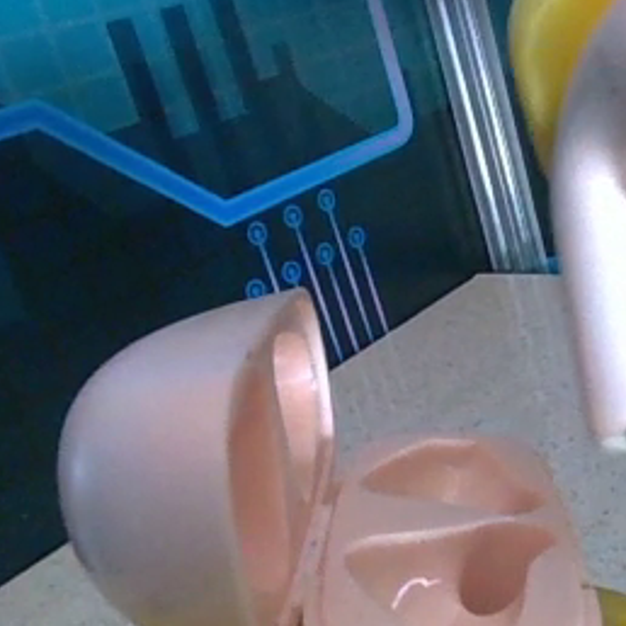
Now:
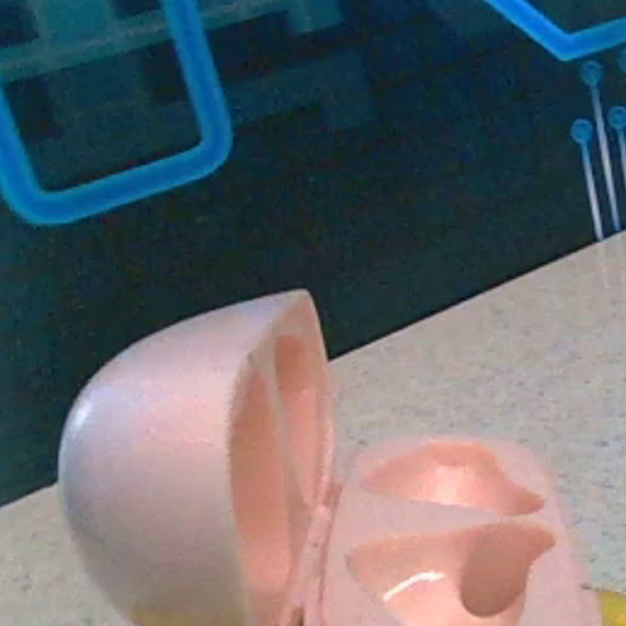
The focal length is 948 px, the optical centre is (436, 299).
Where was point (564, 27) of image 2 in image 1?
[221, 194]
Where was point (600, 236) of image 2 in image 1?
hidden
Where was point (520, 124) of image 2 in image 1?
[190, 295]
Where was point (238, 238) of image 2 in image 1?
out of view
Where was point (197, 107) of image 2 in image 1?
out of view
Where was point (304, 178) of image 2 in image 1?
out of view
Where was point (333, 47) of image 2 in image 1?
out of view
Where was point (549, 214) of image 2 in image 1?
hidden
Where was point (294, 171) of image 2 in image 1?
out of view
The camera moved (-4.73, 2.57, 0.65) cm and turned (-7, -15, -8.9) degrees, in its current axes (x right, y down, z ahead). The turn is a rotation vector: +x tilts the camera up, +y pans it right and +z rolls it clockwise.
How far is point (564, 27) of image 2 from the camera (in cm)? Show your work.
Same point in image 1: (221, 194)
Lens distortion: small
Corrected for the turn = (221, 194) rotated by (7, 15, 8.9) degrees = (498, 65)
Disparity in x = 498 - 564 = -66 px
Pixels from centre = 498 - 436 = 62 px
Depth = (focal length * move right - pixels from centre * move ahead) / disparity = (948 * (-4.73) - 62 * 0.65) / (-66) = (-4484.04 - 40.3) / (-66) = -4524.34 / (-66) = 68.6 cm
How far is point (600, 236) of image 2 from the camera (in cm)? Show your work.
Same point in image 1: hidden, so can't triangulate
Depth ≈ 73.2 cm
